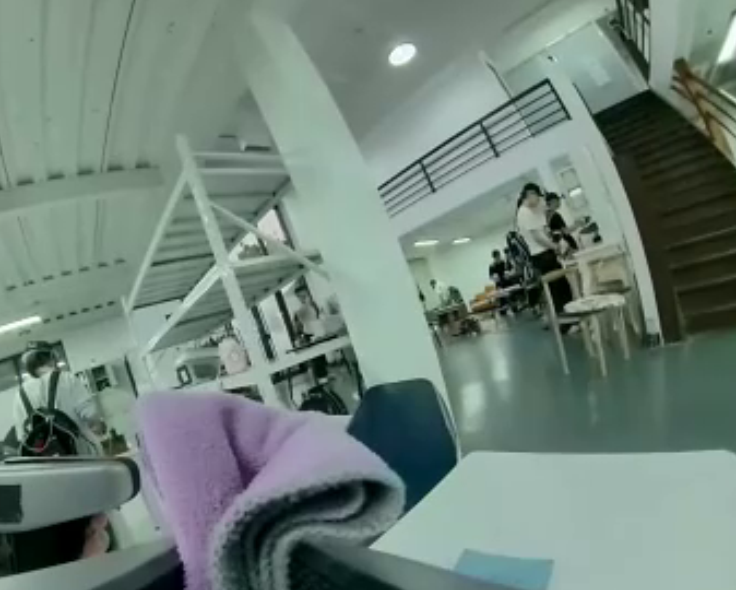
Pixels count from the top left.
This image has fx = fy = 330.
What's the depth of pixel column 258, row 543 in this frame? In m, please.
0.07

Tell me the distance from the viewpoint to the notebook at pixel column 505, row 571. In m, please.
0.41

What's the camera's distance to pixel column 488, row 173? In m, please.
6.23

